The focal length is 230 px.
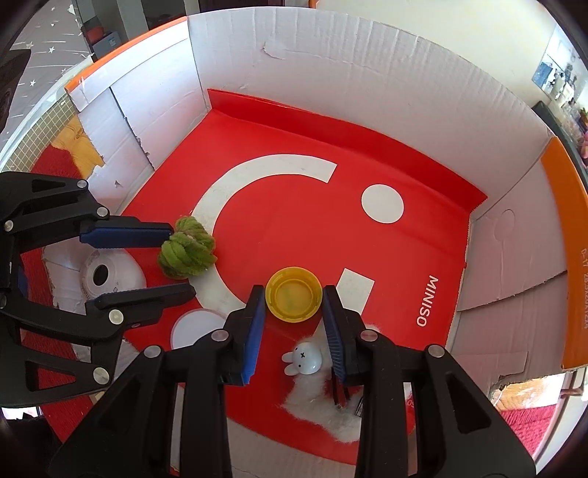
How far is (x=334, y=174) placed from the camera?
6.33 inches

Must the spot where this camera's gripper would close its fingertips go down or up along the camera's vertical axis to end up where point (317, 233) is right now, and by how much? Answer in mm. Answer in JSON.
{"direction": "up", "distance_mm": 37}

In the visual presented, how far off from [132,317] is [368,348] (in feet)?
0.33

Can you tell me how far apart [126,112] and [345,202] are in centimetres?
17.3

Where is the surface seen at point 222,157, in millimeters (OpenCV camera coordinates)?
(-55, -62, 168)

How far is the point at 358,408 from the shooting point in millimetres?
75

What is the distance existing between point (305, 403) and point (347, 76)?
0.19m

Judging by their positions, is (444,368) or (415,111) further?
(415,111)

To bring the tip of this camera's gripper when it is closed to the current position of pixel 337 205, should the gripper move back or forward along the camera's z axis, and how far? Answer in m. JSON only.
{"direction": "forward", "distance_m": 0.022}

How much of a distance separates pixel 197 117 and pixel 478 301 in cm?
27.2

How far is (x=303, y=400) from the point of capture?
8.8 centimetres

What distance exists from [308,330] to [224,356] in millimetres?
59

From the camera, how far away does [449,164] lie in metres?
0.13

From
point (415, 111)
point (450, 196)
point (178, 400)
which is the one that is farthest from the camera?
point (450, 196)

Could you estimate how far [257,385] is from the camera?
4.04 inches

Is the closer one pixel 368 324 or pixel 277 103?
pixel 368 324

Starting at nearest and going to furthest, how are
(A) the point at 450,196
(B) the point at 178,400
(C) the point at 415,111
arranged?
(B) the point at 178,400, (C) the point at 415,111, (A) the point at 450,196

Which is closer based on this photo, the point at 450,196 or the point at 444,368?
the point at 444,368

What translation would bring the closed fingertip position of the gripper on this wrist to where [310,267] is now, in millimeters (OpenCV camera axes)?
(10, -17, 4)

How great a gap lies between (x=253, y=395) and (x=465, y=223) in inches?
7.50

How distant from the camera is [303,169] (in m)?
0.16

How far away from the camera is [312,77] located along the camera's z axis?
0.424ft

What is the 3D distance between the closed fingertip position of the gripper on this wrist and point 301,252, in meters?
0.03

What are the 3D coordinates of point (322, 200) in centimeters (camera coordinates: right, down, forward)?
(2.0, -2.3, 15.2)

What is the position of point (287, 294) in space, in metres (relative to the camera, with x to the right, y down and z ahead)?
(-0.003, 0.033, 0.123)

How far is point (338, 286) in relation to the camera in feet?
0.42

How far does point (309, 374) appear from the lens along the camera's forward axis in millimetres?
92
